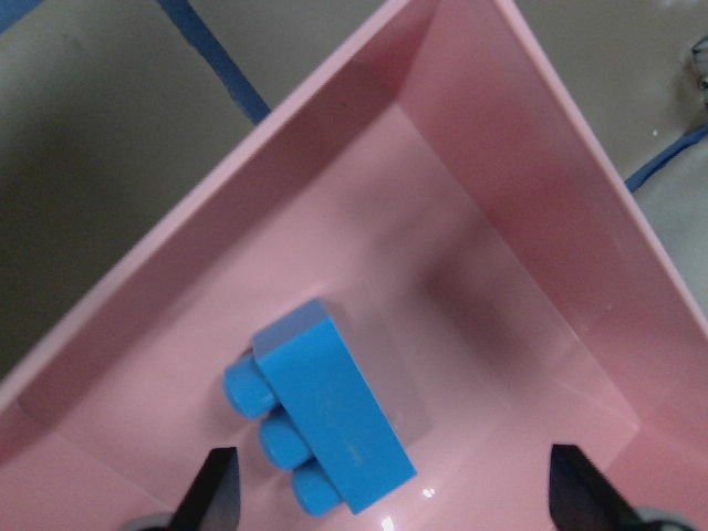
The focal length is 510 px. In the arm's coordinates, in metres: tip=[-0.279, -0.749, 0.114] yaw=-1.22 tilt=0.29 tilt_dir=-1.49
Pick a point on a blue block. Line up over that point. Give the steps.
Blue block: pixel (330, 419)
Spot straight below the gripper: (340, 368)
Error right in the picture ≈ -0.004 m
Error up in the picture ≈ -0.024 m
Picture right, in the arm's axes = (cos(yaw), sin(yaw)) = (cos(-1.22), sin(-1.22)) = (0.344, -0.939)
Picture up, in the arm's axes = (-sin(yaw), cos(yaw)) = (0.939, 0.344)
Move = error right * picture right + error up * picture up = -0.004 * (0.344, -0.939) + (-0.024) * (0.939, 0.344) = (-0.024, -0.004) m
Goal = tip + move = (-0.279, -0.749) + (-0.024, -0.004) = (-0.303, -0.753) m
Length of the move = sqrt((-0.024)^2 + (-0.004)^2) = 0.024 m
Lined up to begin with (within 0.02 m)? 0.024 >= 0.02, so no
